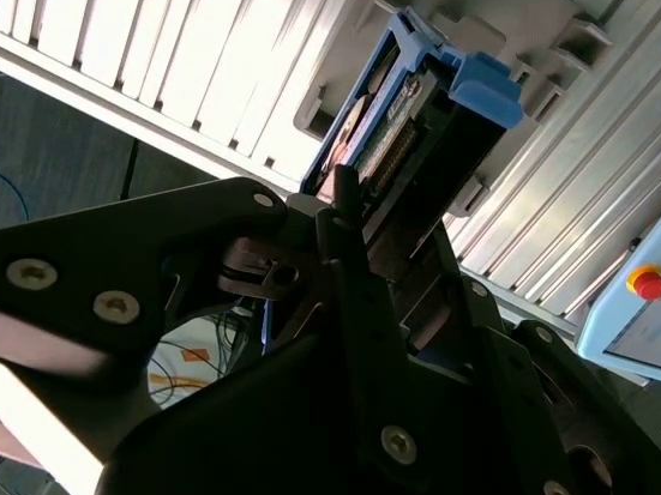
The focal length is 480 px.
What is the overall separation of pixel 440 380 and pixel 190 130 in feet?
1.463

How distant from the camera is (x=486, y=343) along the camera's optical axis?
0.319 feet

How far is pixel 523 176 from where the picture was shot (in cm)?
48.3

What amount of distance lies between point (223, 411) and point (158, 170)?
1.442 m

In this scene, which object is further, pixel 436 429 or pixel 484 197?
pixel 484 197

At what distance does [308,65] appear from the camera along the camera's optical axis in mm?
441

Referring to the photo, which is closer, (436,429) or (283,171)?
(436,429)

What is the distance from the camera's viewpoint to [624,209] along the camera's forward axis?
494mm

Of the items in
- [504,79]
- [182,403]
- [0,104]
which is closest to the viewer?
[182,403]

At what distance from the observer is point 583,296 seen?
55.5 cm

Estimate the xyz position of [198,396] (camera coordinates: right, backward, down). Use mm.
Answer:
(-19, -69, 22)

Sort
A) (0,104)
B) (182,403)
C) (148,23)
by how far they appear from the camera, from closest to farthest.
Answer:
1. (182,403)
2. (148,23)
3. (0,104)

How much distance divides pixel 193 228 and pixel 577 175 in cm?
48.1

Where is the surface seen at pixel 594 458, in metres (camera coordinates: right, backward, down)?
(0.056, -0.097, 0.045)

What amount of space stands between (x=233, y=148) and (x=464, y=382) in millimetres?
437

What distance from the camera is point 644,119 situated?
44.5cm

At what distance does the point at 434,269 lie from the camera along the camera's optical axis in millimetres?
133

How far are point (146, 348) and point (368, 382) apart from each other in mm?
34

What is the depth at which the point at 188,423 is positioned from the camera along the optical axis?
0.064 meters

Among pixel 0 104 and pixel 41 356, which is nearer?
pixel 41 356

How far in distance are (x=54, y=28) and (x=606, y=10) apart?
1.609 ft

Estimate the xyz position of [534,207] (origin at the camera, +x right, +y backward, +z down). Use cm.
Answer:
(21.9, -50.0, -4.2)

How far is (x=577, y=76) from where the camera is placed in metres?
0.421
